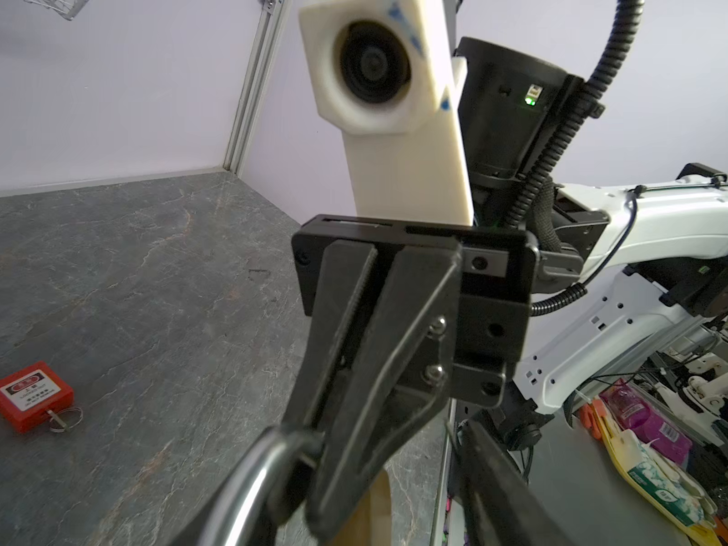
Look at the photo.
### Guess how far the point at [523, 161] is from the lens. (Unit: cm)
About 16.7 centimetres.

### Camera distance of the point at [285, 163] in cm?
Its depth is about 78.6 centimetres.

### Work out how far the point at [633, 70] is from the camera's viewpoint. (Unit: cm)
52.6 centimetres, roughly.

### need distance the point at [633, 70] to the point at [285, 163]
(Unit: cm)
Close to 72.2 centimetres.

